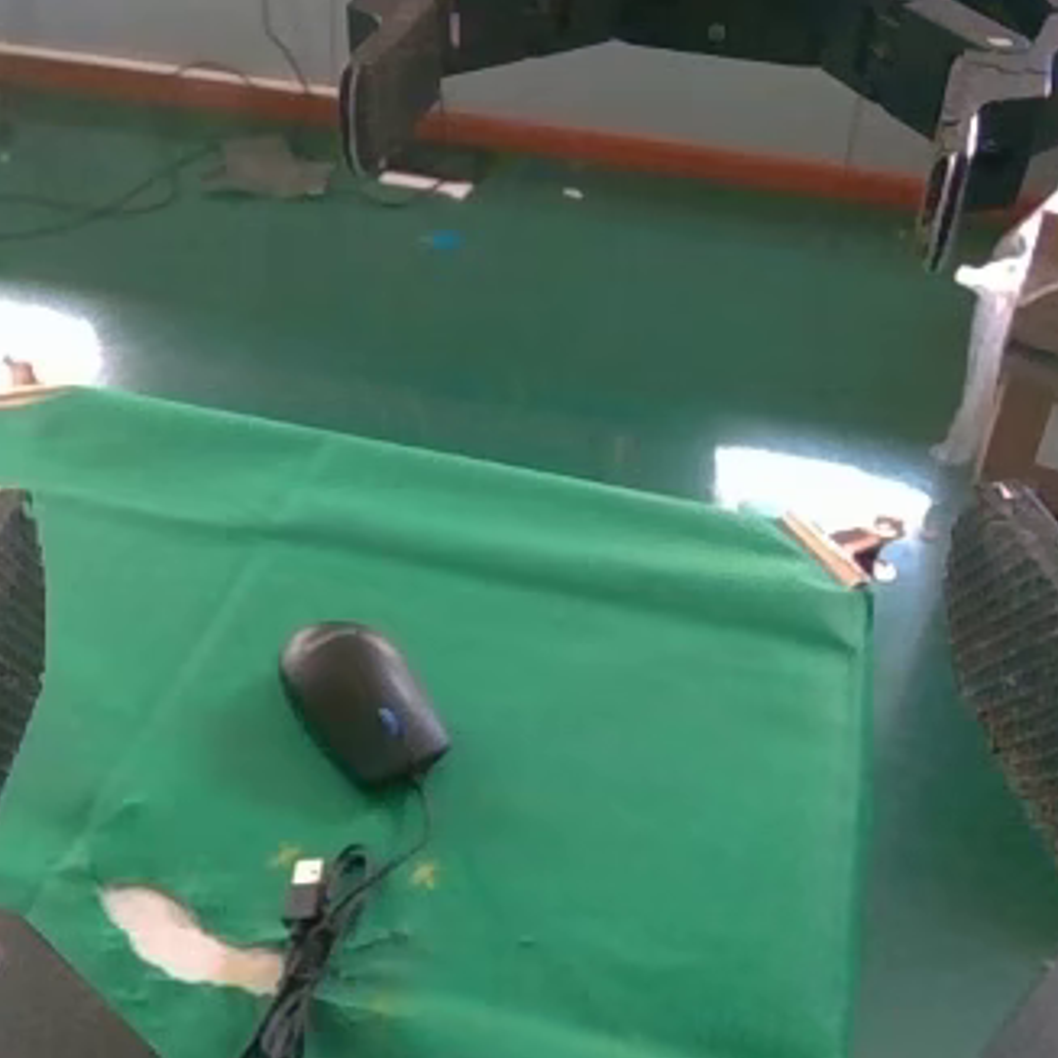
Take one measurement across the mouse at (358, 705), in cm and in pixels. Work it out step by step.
Actual span ≈ 5.8 cm
Edge pixels: (312, 736), (411, 670)
Apparent span = √((411 - 312)² + (736 - 670)²) = 119 px
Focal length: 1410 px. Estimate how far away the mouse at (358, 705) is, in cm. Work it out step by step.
Depth = focal length · actual span / apparent span = 1410 · 5.8 / 119 = 68.7 cm
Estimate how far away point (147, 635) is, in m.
0.761
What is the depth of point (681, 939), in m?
0.609
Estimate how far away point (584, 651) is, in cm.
76.2
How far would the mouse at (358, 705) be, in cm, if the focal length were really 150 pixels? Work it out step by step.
Depth = focal length · actual span / apparent span = 150 · 5.8 / 119 = 7.3 cm
